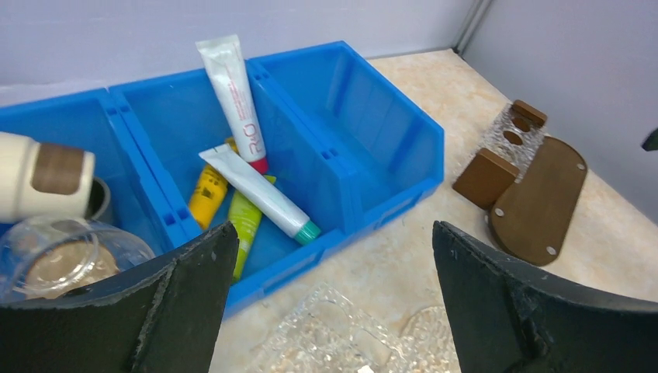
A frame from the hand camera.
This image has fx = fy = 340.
In this image, the blue bin at x=76, y=120 sits on the gripper's left.
The along-axis distance from the fingertips to the white toothpaste tube at x=220, y=50 works out to 0.268 m.
The side offset from the fingertips to the white toothpaste tube at x=220, y=50 works out to 0.126 m left.
